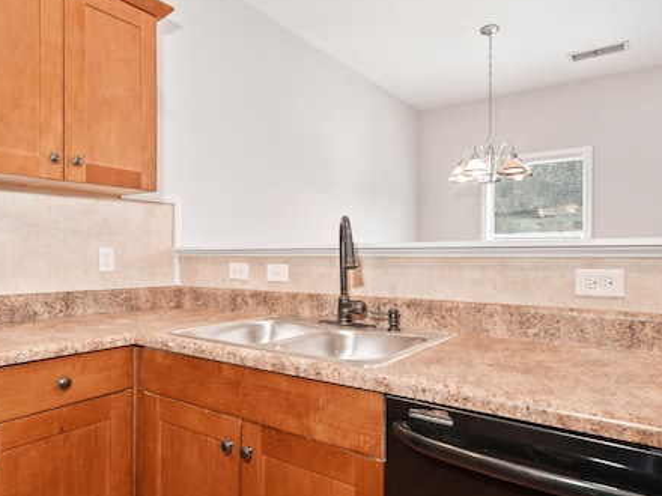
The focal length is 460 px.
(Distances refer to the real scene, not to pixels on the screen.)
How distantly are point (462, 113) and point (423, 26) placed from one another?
184 centimetres

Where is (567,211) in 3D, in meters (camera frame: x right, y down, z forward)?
(2.32, -0.36, 4.42)

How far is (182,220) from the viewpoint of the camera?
2424mm

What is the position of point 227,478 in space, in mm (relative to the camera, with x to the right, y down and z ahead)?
(-287, 645, 1280)

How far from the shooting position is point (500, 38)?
138 inches

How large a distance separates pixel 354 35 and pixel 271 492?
322 cm

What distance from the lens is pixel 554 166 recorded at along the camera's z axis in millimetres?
4479

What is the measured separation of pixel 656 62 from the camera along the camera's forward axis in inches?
152

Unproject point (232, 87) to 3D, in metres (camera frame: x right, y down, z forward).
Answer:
(-0.60, -0.98, 2.80)

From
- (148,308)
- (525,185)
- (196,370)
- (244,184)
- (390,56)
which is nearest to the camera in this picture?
(196,370)

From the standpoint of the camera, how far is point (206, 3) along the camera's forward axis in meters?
2.66

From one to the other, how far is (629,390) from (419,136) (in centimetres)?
471

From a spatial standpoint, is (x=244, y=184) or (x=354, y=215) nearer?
(x=244, y=184)

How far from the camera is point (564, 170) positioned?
4.42 metres

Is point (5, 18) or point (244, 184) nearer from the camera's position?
point (5, 18)

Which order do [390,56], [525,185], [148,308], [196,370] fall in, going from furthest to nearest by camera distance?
1. [525,185]
2. [390,56]
3. [148,308]
4. [196,370]

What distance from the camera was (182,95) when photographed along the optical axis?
2454mm

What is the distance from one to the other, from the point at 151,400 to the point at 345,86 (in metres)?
3.24

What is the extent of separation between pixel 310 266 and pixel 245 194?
1.17 metres

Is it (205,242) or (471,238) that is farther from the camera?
(471,238)

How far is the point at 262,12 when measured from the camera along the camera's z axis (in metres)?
3.08

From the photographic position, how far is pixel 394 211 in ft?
15.9

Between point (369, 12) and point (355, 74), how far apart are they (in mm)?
1020
